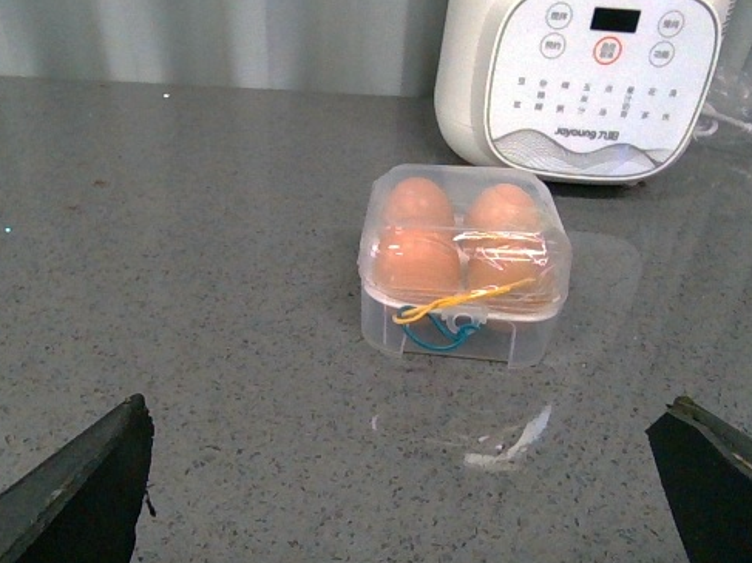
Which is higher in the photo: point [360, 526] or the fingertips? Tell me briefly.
In the photo, the fingertips appear higher than point [360, 526].
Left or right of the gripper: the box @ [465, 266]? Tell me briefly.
Looks like right.
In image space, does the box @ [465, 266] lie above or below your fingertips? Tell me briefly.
In the camera image, the box @ [465, 266] is above the fingertips.
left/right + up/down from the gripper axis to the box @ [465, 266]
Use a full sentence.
It's 4.6 centimeters right and 6.4 centimeters down in the gripper's frame.
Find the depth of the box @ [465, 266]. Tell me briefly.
Maybe 28.5 centimeters.
